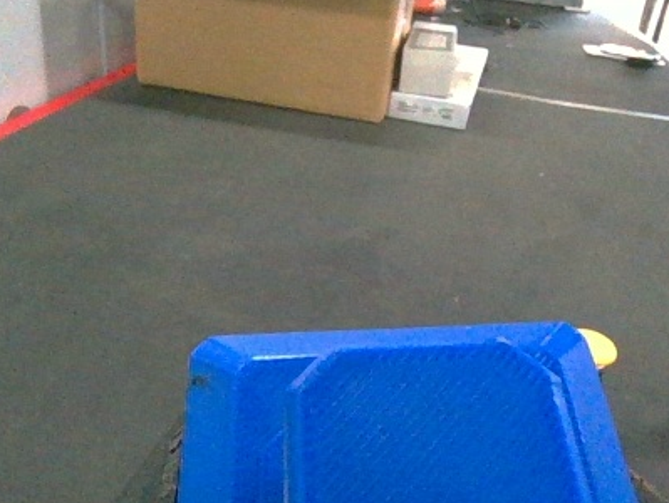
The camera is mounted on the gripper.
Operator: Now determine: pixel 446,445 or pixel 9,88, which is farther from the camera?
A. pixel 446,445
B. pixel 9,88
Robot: B. pixel 9,88
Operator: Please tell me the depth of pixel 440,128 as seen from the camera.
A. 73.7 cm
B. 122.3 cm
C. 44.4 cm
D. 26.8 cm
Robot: B. 122.3 cm
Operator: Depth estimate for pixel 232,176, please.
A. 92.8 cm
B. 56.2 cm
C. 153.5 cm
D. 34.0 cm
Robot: A. 92.8 cm
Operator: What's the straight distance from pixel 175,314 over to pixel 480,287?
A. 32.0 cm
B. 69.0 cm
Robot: A. 32.0 cm
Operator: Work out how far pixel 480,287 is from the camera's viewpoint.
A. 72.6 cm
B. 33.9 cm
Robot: A. 72.6 cm
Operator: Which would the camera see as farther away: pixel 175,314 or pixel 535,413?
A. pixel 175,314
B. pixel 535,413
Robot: A. pixel 175,314
